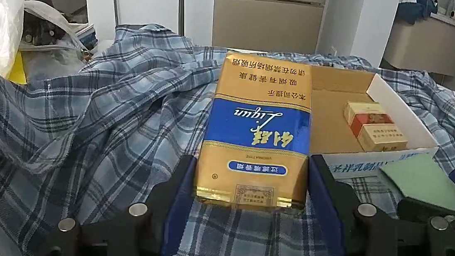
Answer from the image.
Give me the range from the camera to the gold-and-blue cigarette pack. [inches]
4.4
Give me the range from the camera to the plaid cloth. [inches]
9.1
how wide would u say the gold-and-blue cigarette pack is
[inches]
1.9
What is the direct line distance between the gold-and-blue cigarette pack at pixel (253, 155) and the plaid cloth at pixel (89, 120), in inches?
8.3
